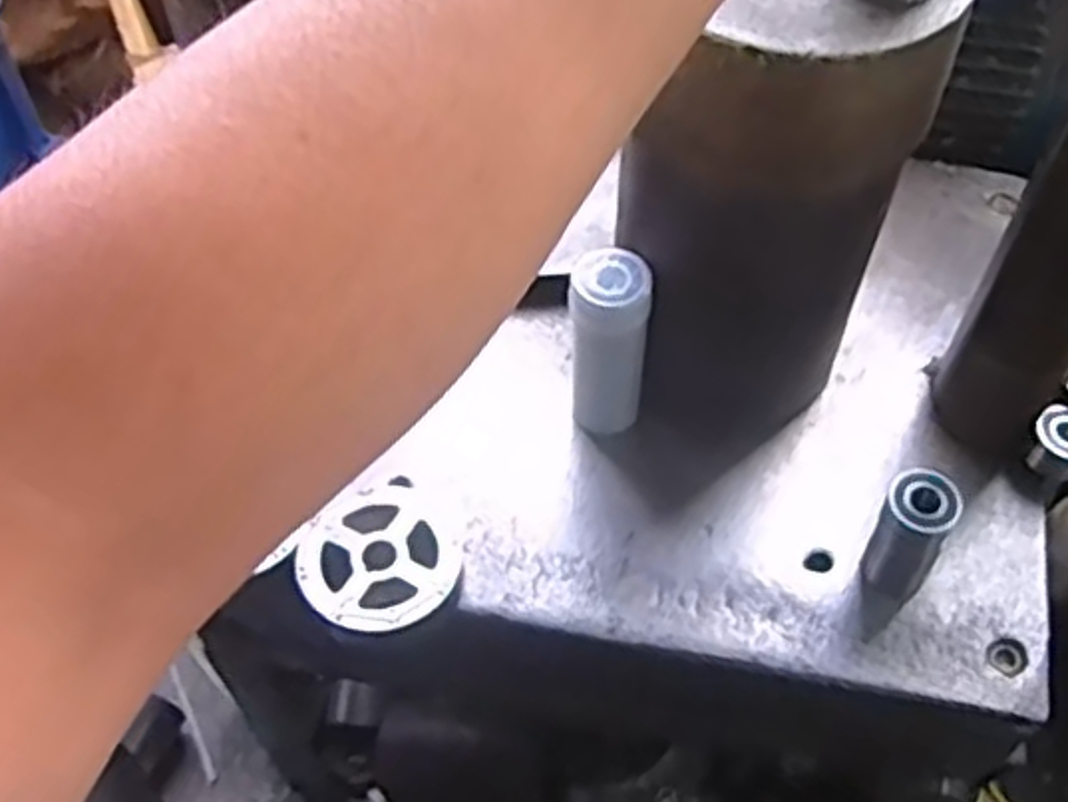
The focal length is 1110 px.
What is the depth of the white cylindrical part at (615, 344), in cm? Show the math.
Edges: (610, 247), (610, 439)
Physical size ≈ 9.8 cm
Apparent size = 439 − 247 = 192 px
Distance from the camera = focal length × physical size ÷ apparent size = 1110 × 9.8 ÷ 192 = 56.7 cm
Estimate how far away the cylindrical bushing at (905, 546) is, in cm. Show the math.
Edges: (940, 472), (877, 599)
Physical size ≈ 7.0 cm
Apparent size = √((940 − 877)² + (599 − 472)²) = 142 px
Distance from the camera = focal length × physical size ÷ apparent size = 1110 × 7.0 ÷ 142 = 54.7 cm
